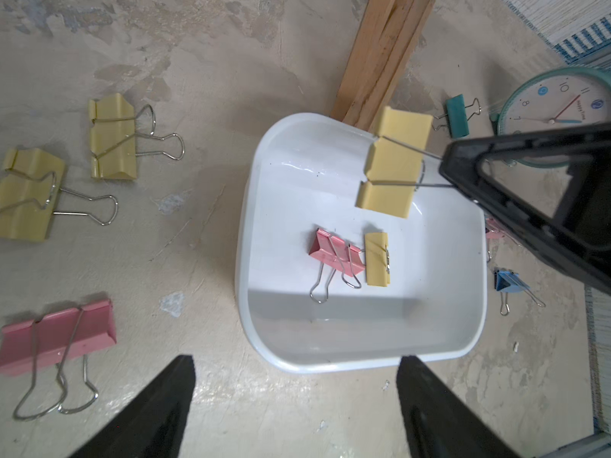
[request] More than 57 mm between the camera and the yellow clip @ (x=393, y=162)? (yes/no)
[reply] Yes.
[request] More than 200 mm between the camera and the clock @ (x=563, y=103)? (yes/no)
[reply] Yes.
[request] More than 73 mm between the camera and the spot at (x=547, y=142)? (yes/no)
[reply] Yes.
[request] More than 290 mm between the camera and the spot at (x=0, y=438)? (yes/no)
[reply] No.
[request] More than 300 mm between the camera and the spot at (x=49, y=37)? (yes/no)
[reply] No.
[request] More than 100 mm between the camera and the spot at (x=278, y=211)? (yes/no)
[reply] Yes.
